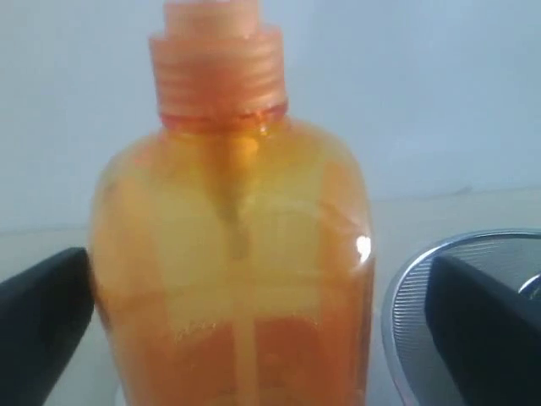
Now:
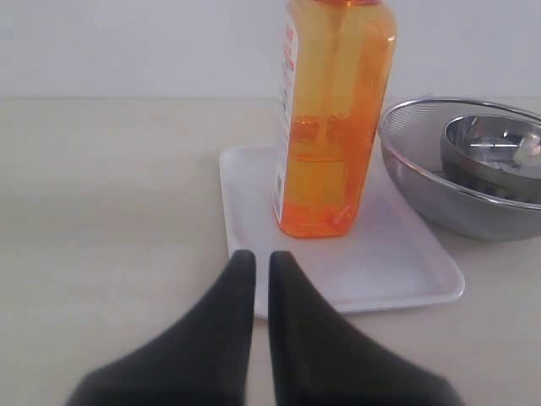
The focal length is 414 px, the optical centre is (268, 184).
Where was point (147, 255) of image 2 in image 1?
out of view
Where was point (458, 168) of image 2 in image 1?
out of view
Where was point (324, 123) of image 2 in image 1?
out of view
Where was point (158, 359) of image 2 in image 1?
on the gripper
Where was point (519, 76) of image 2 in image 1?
out of view
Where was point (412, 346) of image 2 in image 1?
out of view
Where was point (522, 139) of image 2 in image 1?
out of view
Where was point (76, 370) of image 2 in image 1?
out of view
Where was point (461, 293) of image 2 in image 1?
out of view
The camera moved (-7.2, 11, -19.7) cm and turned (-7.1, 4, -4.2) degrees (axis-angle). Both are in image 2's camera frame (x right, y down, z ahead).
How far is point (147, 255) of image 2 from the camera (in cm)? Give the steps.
In image 1: out of view, so can't triangulate
Depth by eye ≈ 37.4 cm
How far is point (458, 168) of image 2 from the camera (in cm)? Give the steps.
In image 1: out of view, so can't triangulate
Depth by eye ≈ 41.6 cm
